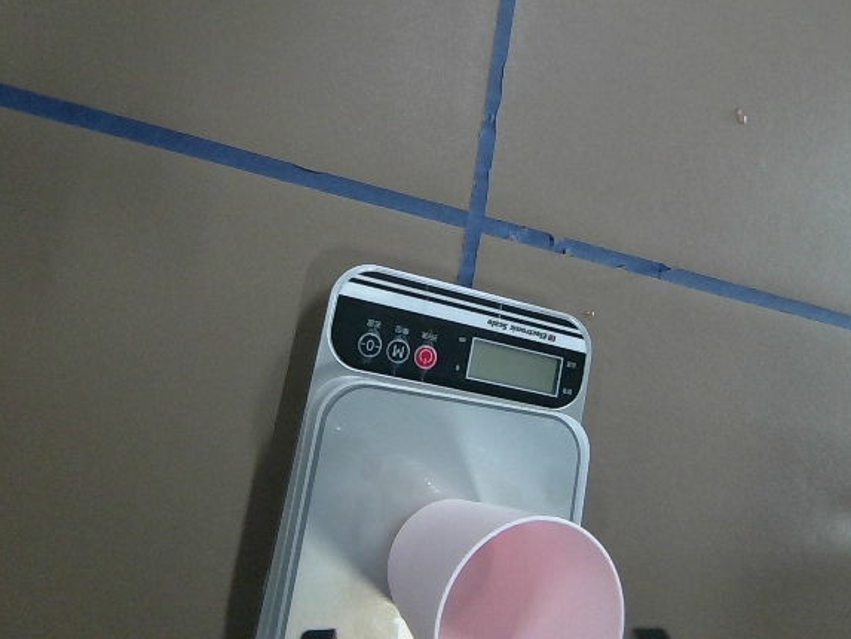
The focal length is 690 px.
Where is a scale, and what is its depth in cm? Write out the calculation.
Location: (450, 387)
Edges: (297, 447), (580, 510)
Apparent size = sqrt((580 - 297)^2 + (510 - 447)^2) = 290 px
Physical size ≈ 14.6 cm
Depth = focal length * physical size / apparent size = 690 * 14.6 / 290 = 34.7 cm
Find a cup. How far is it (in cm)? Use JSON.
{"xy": [480, 571], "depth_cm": 31.0}
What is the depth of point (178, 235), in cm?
31.9
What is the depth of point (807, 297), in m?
0.469
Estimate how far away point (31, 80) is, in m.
0.300
